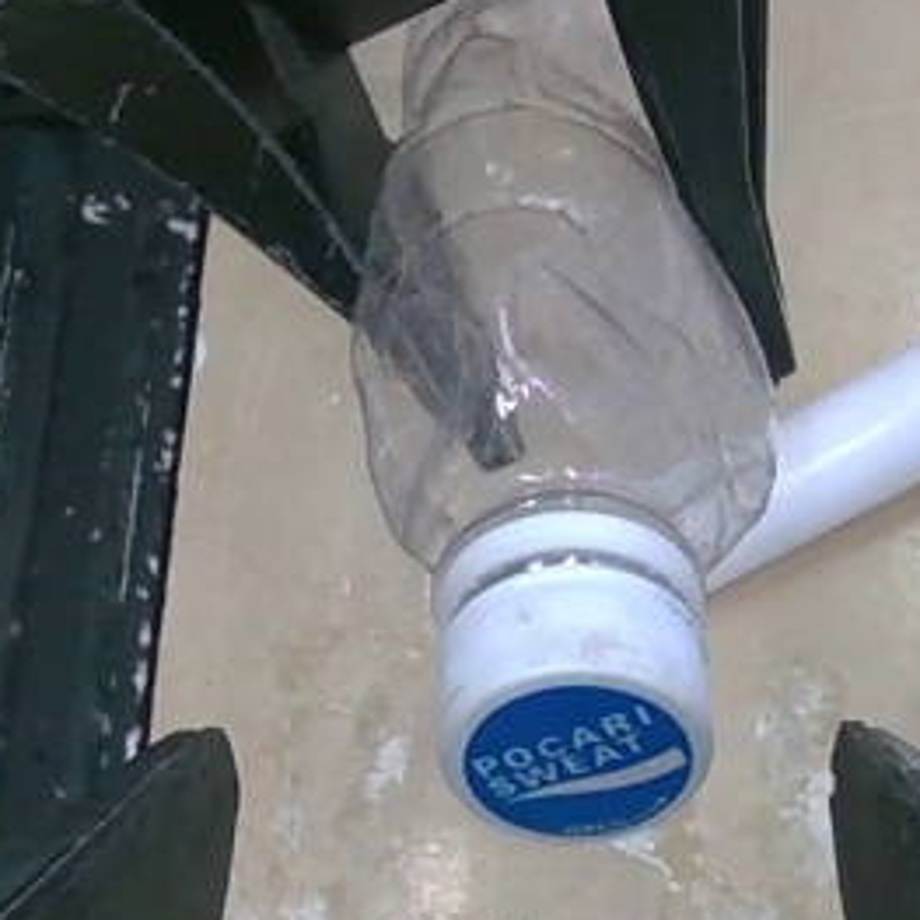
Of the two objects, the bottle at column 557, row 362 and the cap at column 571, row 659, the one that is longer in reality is the bottle.
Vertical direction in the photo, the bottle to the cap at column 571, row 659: down.
